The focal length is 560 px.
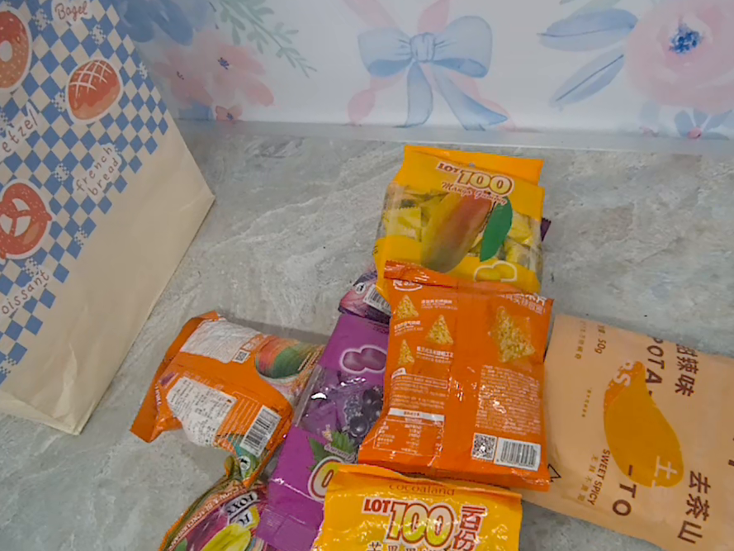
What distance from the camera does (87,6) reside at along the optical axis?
0.498 m

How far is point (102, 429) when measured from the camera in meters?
0.527

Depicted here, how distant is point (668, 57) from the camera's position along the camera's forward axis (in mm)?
551

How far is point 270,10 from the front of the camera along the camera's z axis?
0.638 m

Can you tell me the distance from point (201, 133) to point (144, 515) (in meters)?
0.444

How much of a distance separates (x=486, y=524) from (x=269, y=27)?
1.766 ft

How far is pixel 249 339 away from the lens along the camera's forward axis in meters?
0.502

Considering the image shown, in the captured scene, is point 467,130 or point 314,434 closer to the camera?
point 314,434

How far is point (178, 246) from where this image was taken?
2.049ft

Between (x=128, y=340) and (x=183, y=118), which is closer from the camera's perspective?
(x=128, y=340)

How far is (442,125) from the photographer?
68.3 cm

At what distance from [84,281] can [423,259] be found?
0.301m

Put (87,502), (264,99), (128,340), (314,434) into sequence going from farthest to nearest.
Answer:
1. (264,99)
2. (128,340)
3. (87,502)
4. (314,434)

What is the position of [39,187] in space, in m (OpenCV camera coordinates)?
(-0.253, -0.060, 0.472)

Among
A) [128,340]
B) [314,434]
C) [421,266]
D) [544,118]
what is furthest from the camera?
[544,118]

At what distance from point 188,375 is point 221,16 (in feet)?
1.256

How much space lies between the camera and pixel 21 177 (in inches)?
18.08

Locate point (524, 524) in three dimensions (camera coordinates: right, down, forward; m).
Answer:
(0.122, 0.182, 0.400)

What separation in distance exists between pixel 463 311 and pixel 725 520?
9.15 inches

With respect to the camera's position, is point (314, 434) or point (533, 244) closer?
point (314, 434)

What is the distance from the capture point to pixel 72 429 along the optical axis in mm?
522

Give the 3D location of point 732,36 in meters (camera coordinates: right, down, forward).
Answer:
(0.339, -0.203, 0.521)

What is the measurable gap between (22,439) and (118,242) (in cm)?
19.6
